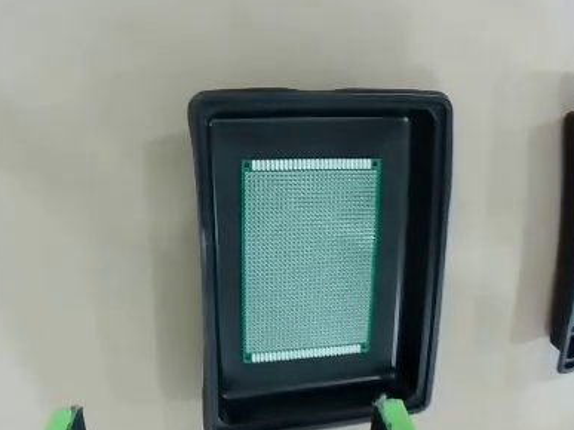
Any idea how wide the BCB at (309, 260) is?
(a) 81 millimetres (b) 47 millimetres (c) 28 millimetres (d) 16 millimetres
(a)
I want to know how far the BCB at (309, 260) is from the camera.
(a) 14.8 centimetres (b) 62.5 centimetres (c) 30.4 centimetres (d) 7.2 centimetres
(c)
